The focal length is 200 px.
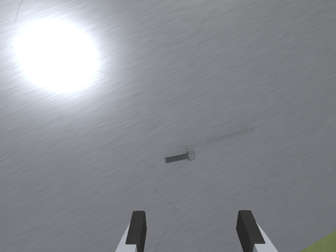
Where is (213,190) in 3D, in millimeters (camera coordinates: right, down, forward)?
(50, 72, 222)

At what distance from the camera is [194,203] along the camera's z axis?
0.22 metres

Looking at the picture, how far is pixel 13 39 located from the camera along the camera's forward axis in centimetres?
16.0

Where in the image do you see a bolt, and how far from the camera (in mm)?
(181,157), 199 mm

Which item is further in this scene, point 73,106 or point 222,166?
point 222,166

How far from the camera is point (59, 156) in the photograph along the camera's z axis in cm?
18.4

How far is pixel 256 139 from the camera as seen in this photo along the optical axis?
21.9 centimetres

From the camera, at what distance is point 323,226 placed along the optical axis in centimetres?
26.4

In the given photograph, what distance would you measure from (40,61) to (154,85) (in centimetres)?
9.6

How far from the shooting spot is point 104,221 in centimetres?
20.5

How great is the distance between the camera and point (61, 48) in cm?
16.7

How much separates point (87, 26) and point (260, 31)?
0.16m

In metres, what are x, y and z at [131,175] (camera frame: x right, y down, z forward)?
(-0.036, 0.049, 0.200)

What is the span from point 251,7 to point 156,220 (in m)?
0.23

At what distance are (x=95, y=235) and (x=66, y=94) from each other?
0.472ft

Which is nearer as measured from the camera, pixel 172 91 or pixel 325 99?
pixel 172 91

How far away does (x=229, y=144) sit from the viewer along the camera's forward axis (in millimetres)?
214
